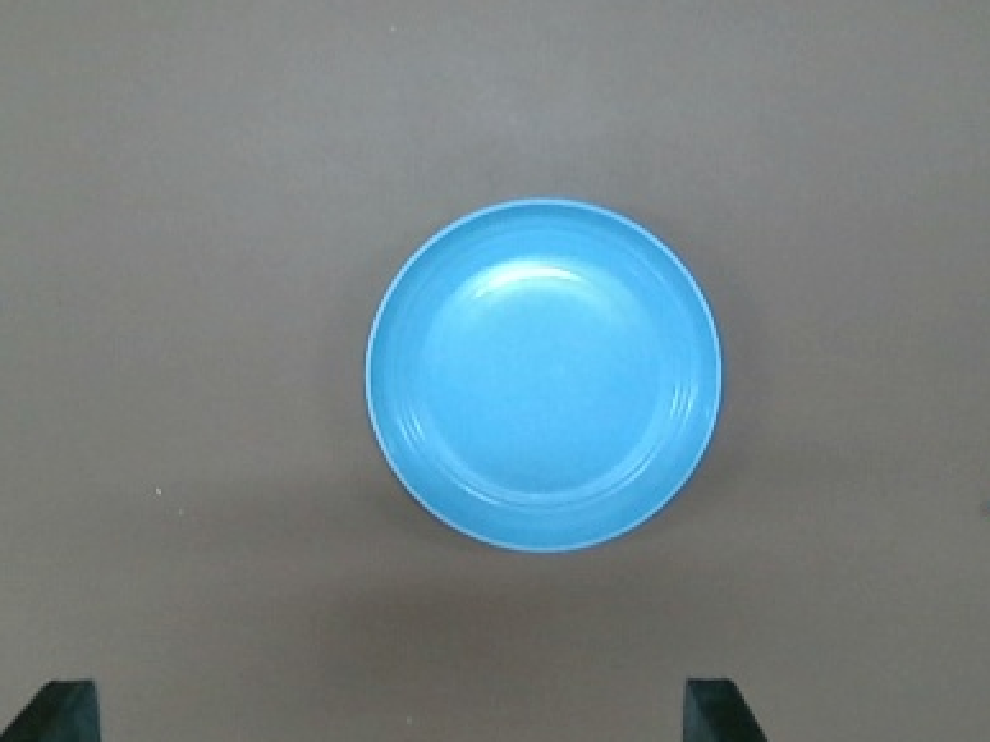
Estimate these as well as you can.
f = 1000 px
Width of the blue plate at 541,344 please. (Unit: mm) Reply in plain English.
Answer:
The physical width of the blue plate at 541,344 comes out to 196 millimetres.
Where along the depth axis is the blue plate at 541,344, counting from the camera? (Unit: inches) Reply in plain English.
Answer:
In camera coordinates, the blue plate at 541,344 has a depth of 22.4 inches.
